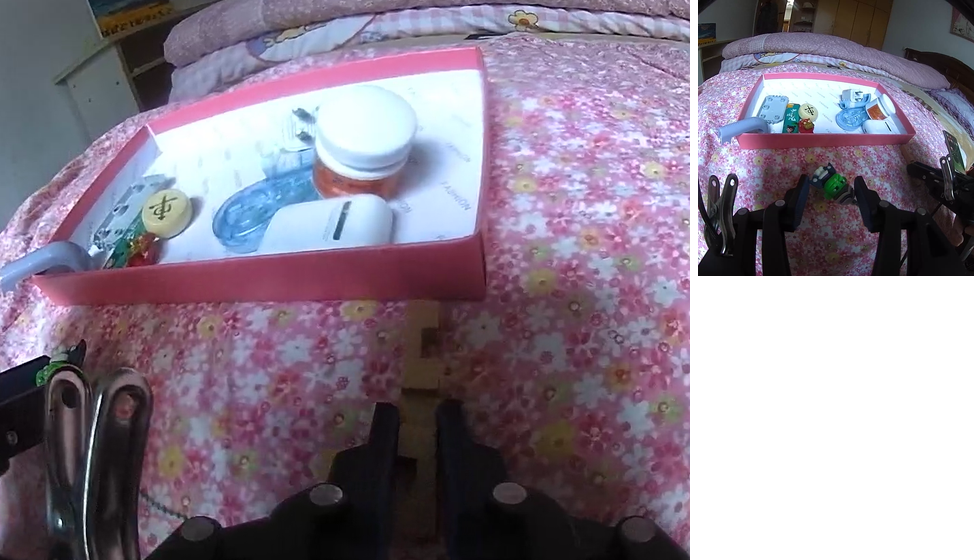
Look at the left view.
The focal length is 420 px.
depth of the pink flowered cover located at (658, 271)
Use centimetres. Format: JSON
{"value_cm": 12.4}

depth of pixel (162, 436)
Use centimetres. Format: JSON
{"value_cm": 15.0}

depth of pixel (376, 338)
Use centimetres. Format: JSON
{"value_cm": 14.8}

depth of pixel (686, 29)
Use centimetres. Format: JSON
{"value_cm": 45.2}

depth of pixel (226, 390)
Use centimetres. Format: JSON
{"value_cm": 15.3}

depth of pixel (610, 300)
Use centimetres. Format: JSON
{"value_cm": 12.5}

